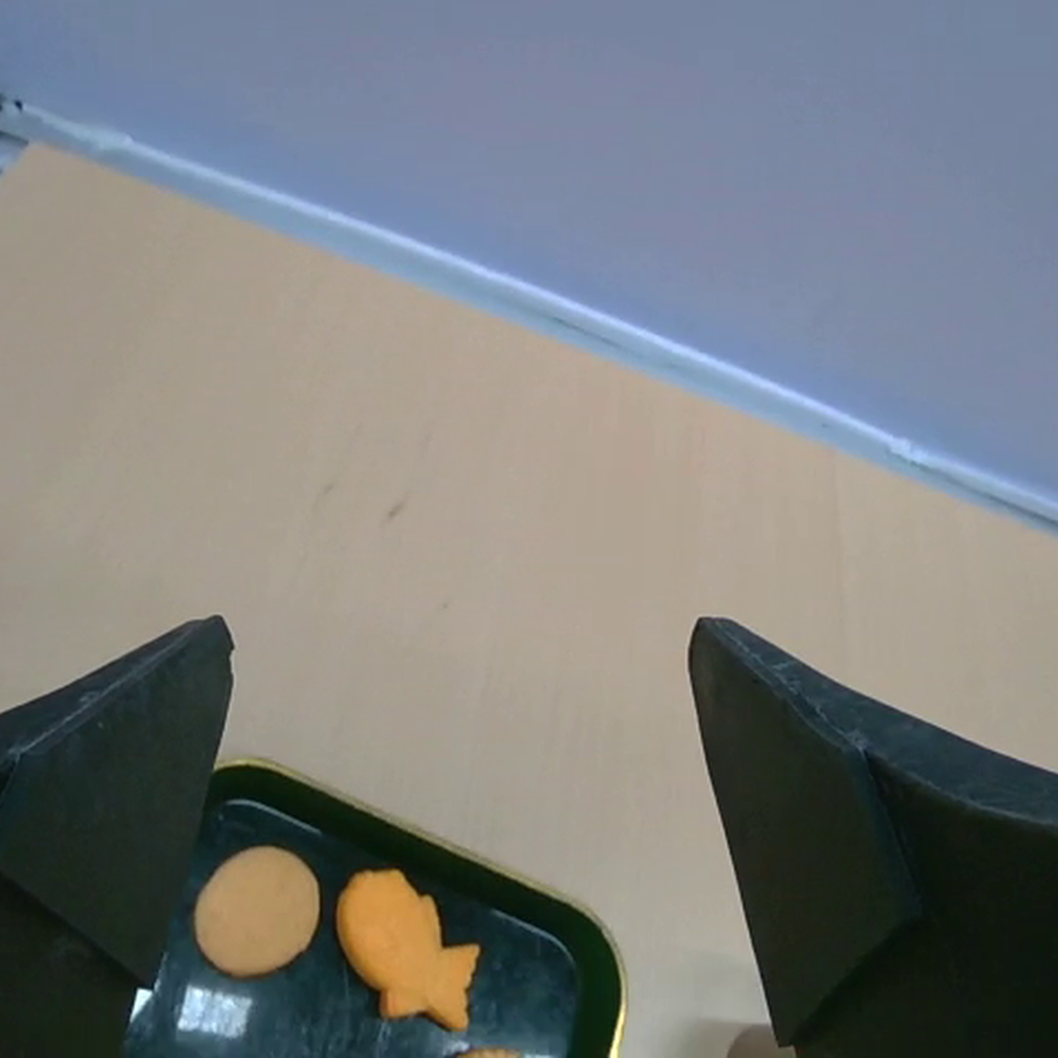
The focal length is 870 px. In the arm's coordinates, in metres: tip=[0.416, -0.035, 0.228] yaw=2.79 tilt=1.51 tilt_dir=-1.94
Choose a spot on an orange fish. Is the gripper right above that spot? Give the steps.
Orange fish: pixel (386, 924)
Spot straight below the gripper: (303, 896)
Offset right in the picture ≈ 0.029 m
Offset up in the picture ≈ -0.009 m
Picture right, in the arm's axes = (cos(yaw), sin(yaw)) = (cos(2.79), sin(2.79)) = (-0.939, 0.344)
Picture up, in the arm's axes = (-sin(yaw), cos(yaw)) = (-0.344, -0.939)
Move = offset right × picture right + offset up × picture up = 0.029 × (-0.939, 0.344) + (-0.009) × (-0.344, -0.939) = (-0.024, 0.018) m
New position = tip + move = (0.416, -0.035) + (-0.024, 0.018) = (0.392, -0.017) m
Length of the move = √((-0.024)² + 0.018²) = 0.030 m
Lined up (within 0.02 m)? 0.030 ≥ 0.02, so no
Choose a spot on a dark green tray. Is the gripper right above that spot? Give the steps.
Dark green tray: pixel (547, 986)
Spot straight below the gripper: (303, 896)
Offset right in the picture ≈ 0.096 m
Offset up in the picture ≈ -0.022 m
Picture right, in the arm's axes = (cos(yaw), sin(yaw)) = (cos(2.79), sin(2.79)) = (-0.939, 0.344)
Picture up, in the arm's axes = (-sin(yaw), cos(yaw)) = (-0.344, -0.939)
Move = offset right × picture right + offset up × picture up = 0.096 × (-0.939, 0.344) + (-0.022) × (-0.344, -0.939) = (-0.083, 0.054) m
New position = tip + move = (0.416, -0.035) + (-0.083, 0.054) = (0.333, 0.019) m
Length of the move = √((-0.083)² + 0.054²) = 0.099 m
Lined up (within 0.02 m)? 0.099 ≥ 0.02, so no
